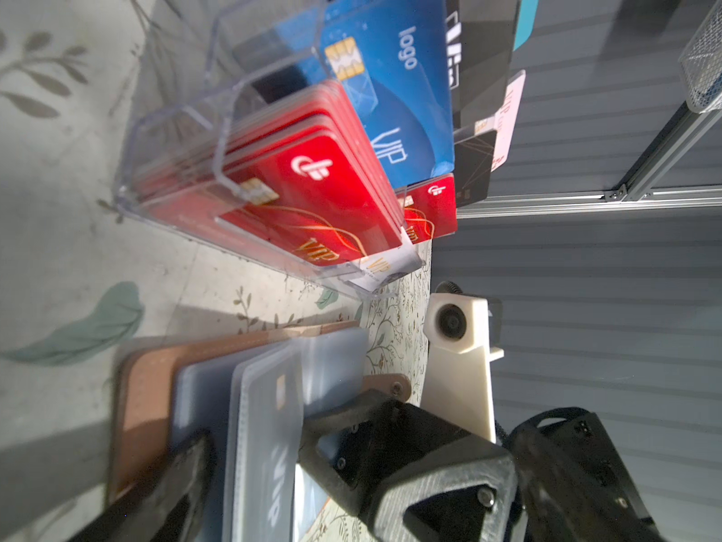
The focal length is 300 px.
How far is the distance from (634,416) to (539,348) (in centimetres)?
19.8

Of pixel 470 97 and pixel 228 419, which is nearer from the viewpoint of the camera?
pixel 228 419

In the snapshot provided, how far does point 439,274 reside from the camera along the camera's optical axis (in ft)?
2.62

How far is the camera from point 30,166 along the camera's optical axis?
61 mm

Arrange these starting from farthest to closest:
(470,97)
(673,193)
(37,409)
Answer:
1. (673,193)
2. (470,97)
3. (37,409)

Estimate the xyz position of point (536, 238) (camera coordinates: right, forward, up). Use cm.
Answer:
(43.5, 75.3, 7.5)

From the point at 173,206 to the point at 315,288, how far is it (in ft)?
0.35

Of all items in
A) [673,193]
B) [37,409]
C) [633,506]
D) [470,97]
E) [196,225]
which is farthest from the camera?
[673,193]

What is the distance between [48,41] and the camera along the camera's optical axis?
6.4cm

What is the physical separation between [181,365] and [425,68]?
111 mm

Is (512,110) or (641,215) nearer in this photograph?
(512,110)

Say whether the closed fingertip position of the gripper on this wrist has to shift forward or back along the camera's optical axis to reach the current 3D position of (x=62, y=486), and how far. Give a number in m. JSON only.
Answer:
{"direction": "back", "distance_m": 0.027}

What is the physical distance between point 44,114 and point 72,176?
0.038ft

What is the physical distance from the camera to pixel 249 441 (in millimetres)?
98

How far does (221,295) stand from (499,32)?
0.13m

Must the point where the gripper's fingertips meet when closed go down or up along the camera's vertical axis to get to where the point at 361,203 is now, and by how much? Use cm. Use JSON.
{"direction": "up", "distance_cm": 7.1}

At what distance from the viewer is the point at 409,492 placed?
115 millimetres

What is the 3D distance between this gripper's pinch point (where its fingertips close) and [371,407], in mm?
93

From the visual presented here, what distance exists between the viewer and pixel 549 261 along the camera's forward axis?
72.9 centimetres

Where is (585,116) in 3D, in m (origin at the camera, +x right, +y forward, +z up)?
(0.397, 0.538, 0.256)

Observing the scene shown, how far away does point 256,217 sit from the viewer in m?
0.09

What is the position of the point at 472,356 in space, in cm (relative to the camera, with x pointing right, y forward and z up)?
(6.9, 18.8, -4.9)

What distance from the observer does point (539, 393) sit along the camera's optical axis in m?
0.66

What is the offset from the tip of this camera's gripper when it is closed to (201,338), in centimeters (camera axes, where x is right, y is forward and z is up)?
(-5.3, 0.7, 3.0)

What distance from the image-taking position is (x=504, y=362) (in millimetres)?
700

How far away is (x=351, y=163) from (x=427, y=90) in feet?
0.14

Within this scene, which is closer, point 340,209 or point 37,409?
point 37,409
